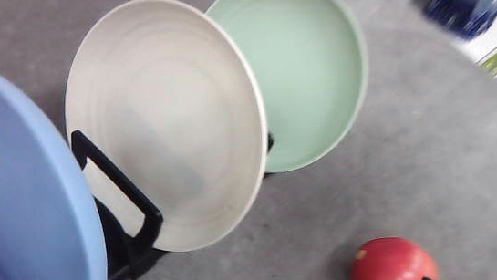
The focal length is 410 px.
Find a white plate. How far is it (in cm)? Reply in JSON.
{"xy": [163, 94], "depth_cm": 37.0}
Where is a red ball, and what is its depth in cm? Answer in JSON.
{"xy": [390, 265], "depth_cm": 40.5}
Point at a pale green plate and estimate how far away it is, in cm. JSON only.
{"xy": [295, 32], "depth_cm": 43.9}
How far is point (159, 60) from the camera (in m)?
0.36
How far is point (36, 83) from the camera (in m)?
0.51
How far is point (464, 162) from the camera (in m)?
0.64
